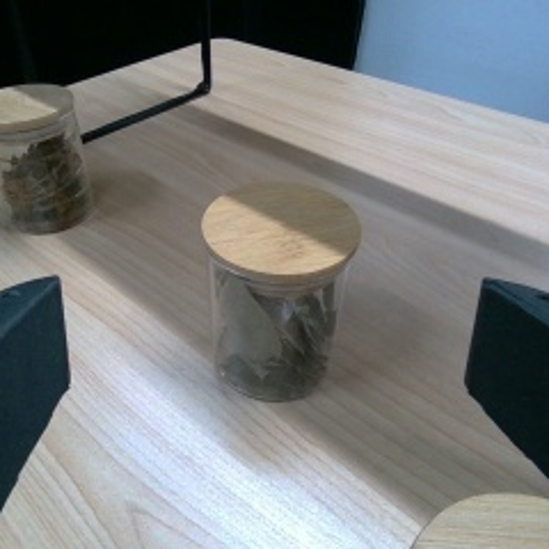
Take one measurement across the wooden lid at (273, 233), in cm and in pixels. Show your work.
Real size ≈ 6.4 cm
Edge pixels: (204, 233), (360, 233)
Size in pixels = 360 - 204 = 156 px
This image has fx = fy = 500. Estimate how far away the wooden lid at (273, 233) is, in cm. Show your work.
Depth = focal length × real size / size in pixels = 500 × 6.4 / 156 = 20.5 cm
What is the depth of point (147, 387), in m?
0.253
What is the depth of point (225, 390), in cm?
25.1
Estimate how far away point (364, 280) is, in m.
0.310
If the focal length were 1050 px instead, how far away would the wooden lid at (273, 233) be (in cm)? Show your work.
Depth = focal length × real size / size in pixels = 1050 × 6.4 / 156 = 43.1 cm
